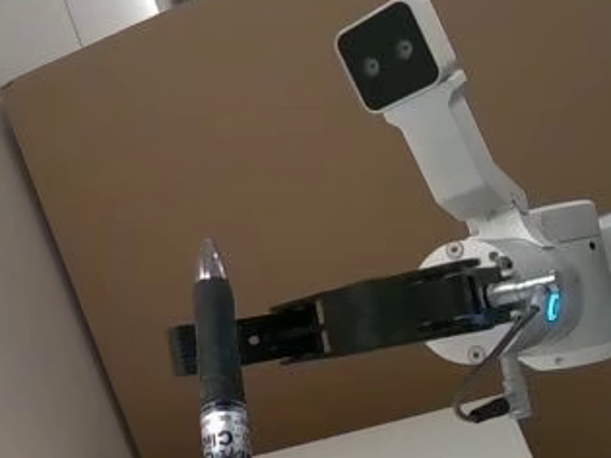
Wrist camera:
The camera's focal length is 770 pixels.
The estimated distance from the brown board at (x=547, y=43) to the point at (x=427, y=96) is 0.56 m.
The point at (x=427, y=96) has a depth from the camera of 0.38 m.
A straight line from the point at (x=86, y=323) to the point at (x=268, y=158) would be 0.33 m long.
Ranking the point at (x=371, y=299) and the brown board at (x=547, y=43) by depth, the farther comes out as the brown board at (x=547, y=43).
